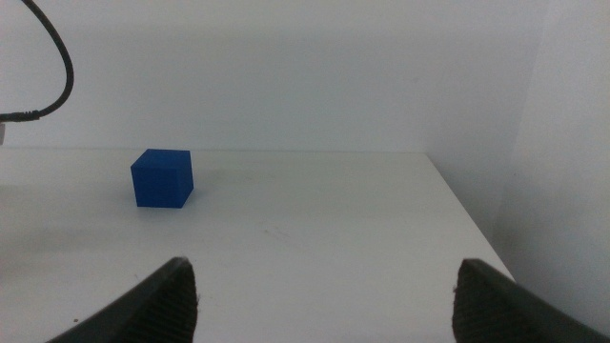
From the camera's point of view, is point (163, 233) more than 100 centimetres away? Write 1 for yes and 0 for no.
0
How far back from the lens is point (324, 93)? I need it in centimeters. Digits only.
62.7
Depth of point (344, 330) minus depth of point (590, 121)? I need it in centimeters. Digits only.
-16.9
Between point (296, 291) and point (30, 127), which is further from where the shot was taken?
point (30, 127)
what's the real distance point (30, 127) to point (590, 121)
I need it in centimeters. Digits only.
75.4
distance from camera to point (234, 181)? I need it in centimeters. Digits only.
56.4
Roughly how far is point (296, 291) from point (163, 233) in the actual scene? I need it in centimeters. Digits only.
16.3
